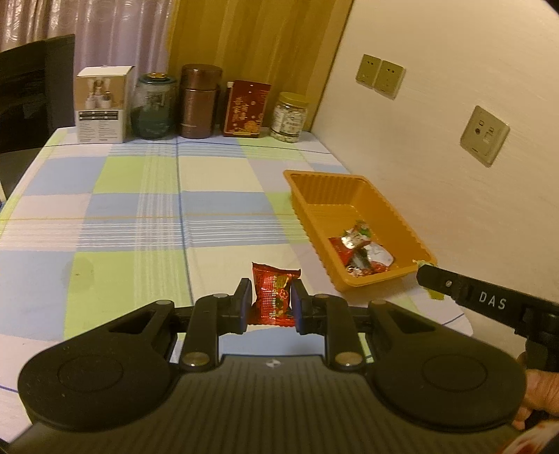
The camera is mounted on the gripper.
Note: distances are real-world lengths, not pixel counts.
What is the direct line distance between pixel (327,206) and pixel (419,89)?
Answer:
35.1 centimeters
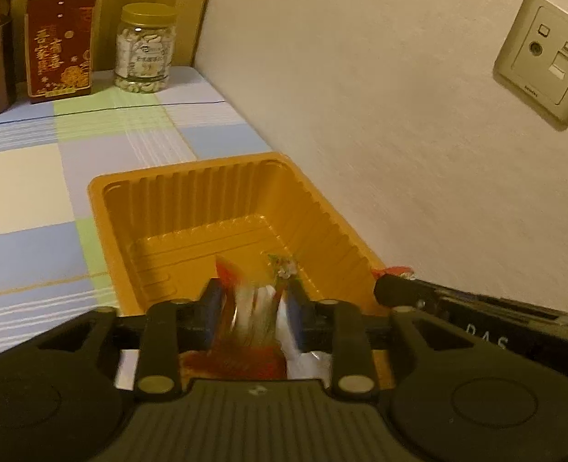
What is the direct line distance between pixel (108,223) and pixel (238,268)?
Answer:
13.5 centimeters
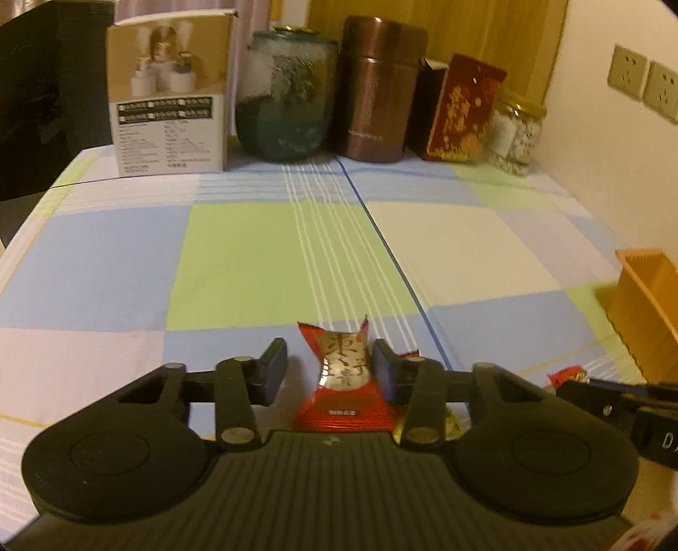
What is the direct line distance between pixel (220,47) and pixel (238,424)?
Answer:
31.4 centimeters
